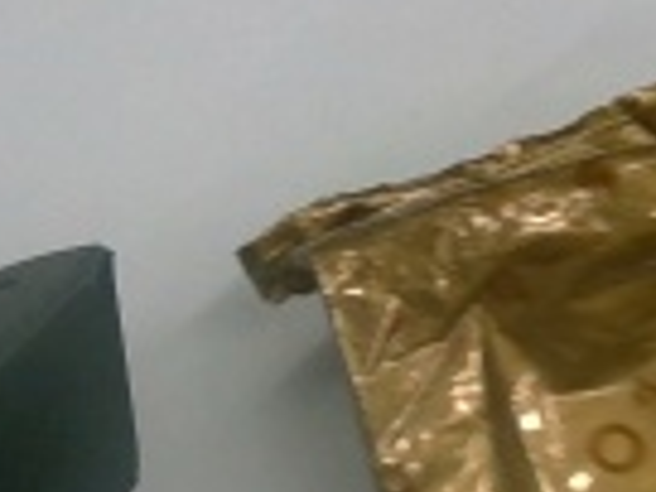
Can you tell me whether the point at 402,426 or the point at 79,151 is closer to the camera? Out of the point at 402,426 and the point at 79,151, closest to the camera is the point at 402,426.
Depth reading at the point at 576,393? The range from the camera to the point at 576,393 is 11.5 centimetres.
What's the distance from my viewpoint to the point at 528,21? Measured from the camera, the point at 528,21 is 19.0 centimetres away.
